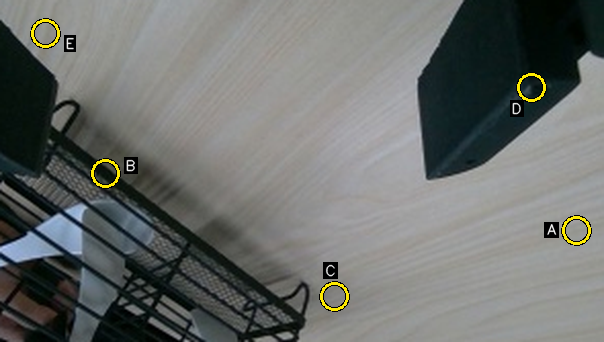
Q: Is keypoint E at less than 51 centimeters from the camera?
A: Yes
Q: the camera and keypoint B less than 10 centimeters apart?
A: No
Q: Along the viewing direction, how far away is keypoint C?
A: 31.6 centimeters
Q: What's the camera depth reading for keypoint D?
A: 6.3 centimeters
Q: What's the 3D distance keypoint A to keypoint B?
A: 23.9 centimeters
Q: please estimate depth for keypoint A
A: 21.7 centimeters
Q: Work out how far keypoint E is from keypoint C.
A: 24.0 centimeters
